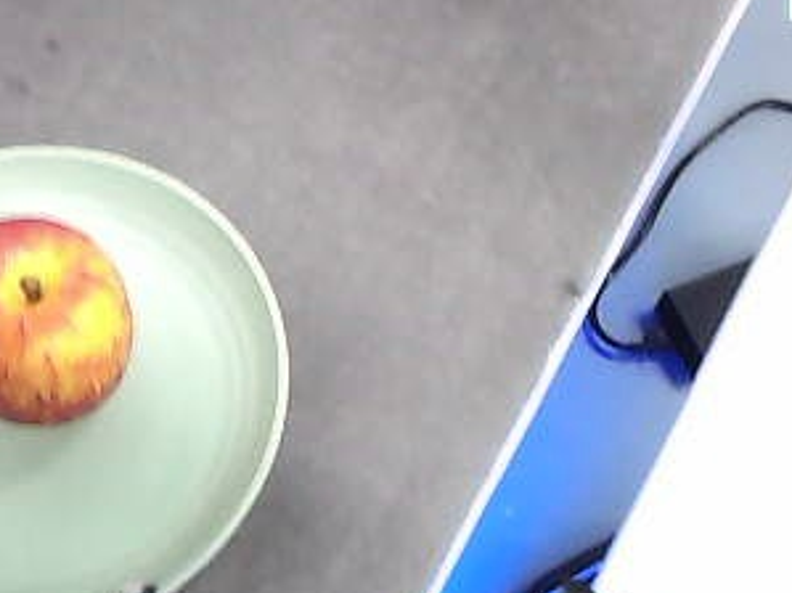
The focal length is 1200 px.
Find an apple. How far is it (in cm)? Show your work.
Pixel: (27, 297)
Edge pixels: (30, 218), (30, 422)
Apparent span = 422 - 218 = 204 px
True span ≈ 7.3 cm
Depth = focal length × true span / apparent span = 1200 × 7.3 / 204 = 42.9 cm
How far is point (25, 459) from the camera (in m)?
0.465
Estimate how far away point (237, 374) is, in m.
0.473
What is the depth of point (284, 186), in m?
0.505
